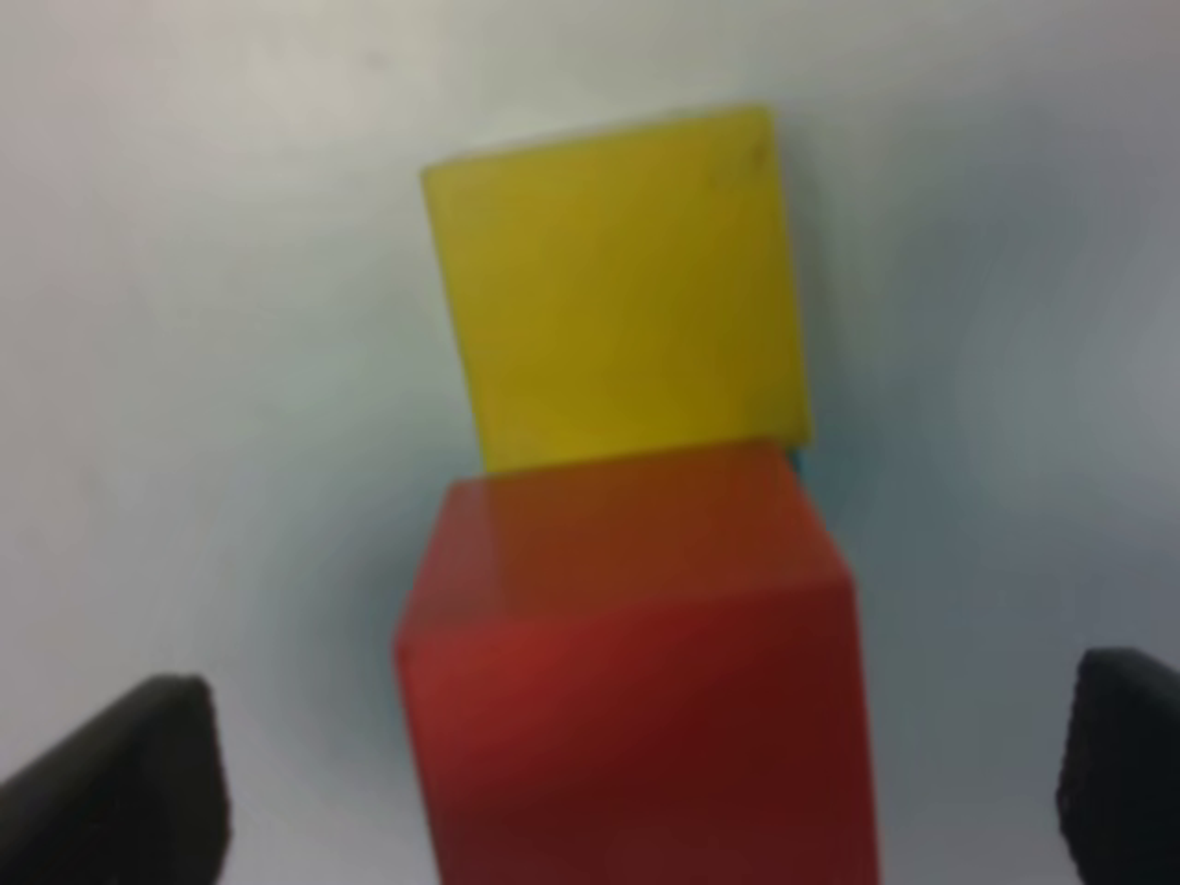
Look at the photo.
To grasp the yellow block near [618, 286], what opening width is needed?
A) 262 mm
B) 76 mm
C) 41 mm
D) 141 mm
C
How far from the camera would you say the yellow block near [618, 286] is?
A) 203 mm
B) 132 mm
B
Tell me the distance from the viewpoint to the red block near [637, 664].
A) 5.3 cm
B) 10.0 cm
B
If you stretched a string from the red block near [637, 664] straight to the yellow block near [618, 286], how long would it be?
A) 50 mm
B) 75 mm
A
